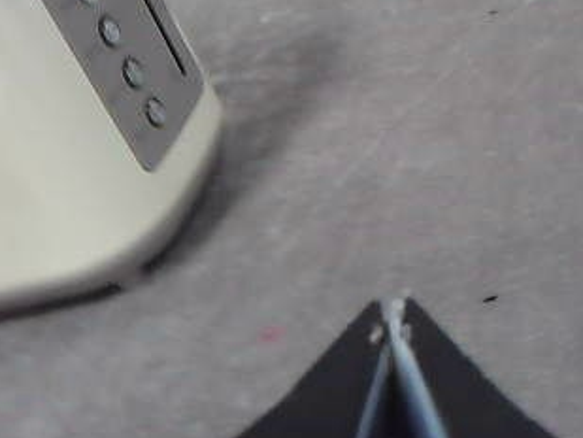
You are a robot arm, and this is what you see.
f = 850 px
In this image, the depth of the surface at (214, 246) is roughly 0.408m.
Along the depth axis, the surface at (14, 304) lies beyond the surface at (576, 218) by 0.090m.
The surface at (253, 221) is at a depth of 0.411m.
